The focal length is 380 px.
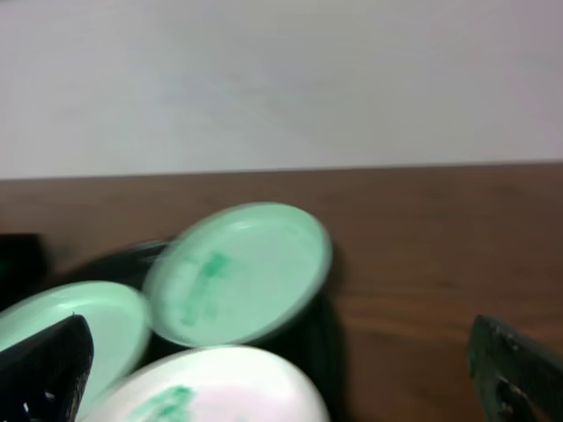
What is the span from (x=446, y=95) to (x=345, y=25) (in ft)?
0.550

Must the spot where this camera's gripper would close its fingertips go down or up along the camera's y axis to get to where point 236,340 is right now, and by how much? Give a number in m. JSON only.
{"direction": "down", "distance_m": 0.073}

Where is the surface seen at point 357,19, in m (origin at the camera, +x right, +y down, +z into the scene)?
(0.101, -0.256, 0.506)

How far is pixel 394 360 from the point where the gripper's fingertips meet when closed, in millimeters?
231

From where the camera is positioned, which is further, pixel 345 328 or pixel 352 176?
pixel 352 176

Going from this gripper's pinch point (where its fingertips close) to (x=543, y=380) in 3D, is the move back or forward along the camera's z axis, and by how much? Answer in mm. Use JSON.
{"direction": "back", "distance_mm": 24}

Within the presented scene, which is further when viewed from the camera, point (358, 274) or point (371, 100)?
point (371, 100)

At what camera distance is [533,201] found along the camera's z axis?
449mm

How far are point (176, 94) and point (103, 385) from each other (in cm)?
47.5

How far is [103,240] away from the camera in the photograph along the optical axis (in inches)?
21.24

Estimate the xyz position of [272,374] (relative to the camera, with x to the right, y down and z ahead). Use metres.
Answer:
(-0.006, 0.116, 0.270)

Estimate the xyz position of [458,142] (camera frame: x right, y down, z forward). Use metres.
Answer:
(0.253, -0.098, 0.548)

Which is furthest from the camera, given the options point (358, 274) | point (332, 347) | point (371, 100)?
point (371, 100)

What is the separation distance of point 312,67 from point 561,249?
14.94 inches

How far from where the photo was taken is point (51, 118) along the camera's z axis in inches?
29.38

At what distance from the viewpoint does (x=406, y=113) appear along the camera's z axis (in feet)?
1.799

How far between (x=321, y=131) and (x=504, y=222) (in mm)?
288

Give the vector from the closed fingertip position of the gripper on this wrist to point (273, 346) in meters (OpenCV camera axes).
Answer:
(-0.004, 0.078, 0.221)

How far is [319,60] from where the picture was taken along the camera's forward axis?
54.5 cm

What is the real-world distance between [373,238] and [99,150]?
587 millimetres

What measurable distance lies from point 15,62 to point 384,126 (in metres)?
0.684

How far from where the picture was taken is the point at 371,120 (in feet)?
1.859

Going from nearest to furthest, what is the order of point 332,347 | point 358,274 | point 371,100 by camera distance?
1. point 332,347
2. point 358,274
3. point 371,100

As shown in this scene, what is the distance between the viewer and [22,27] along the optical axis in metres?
0.653

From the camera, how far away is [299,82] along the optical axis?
1.861 feet

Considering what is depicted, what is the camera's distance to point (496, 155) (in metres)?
0.542
